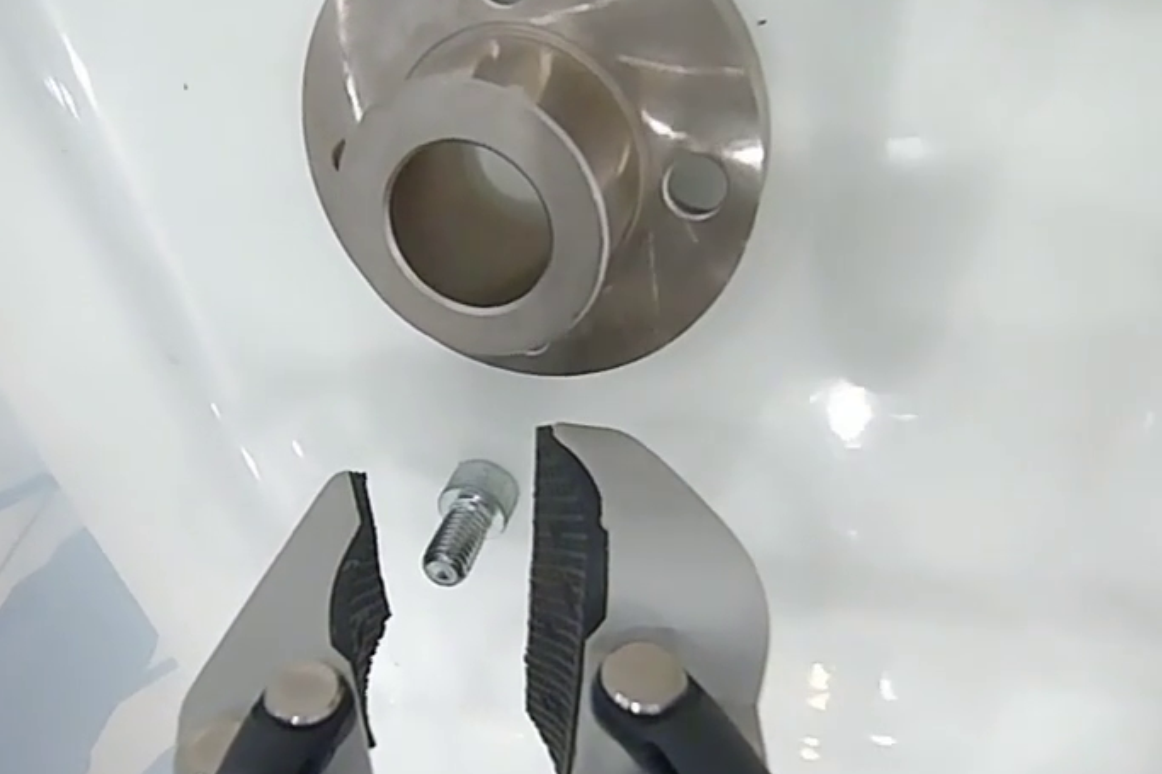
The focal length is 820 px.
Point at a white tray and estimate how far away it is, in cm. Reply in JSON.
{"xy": [1009, 514], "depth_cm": 11.4}
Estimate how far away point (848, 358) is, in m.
0.106
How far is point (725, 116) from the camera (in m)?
0.084
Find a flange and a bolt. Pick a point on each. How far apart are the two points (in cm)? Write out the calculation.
Flange: at (528, 147), depth ≈ 7.7 cm
Bolt: at (463, 521), depth ≈ 13.5 cm
Difference across the image ≈ 3.9 cm
Depth difference = 13.5 − 7.7 = 5.8 cm
Total distance = √(difference across the image² + depth difference²) = √(3.9² + 5.8²) = 7.0 cm
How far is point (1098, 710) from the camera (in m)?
0.133
